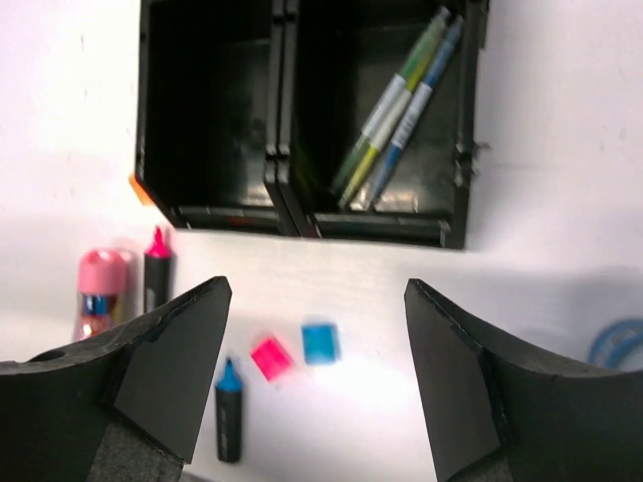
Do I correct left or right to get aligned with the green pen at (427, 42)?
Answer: Right
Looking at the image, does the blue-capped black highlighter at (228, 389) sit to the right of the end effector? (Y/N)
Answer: N
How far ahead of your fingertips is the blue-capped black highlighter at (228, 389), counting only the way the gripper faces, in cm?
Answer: 4.1 centimeters
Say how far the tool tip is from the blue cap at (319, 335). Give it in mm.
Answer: 186 millimeters
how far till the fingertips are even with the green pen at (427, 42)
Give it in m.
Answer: 0.211 meters
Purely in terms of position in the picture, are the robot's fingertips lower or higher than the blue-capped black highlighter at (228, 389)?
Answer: Higher
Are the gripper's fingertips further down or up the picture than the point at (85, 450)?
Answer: Up
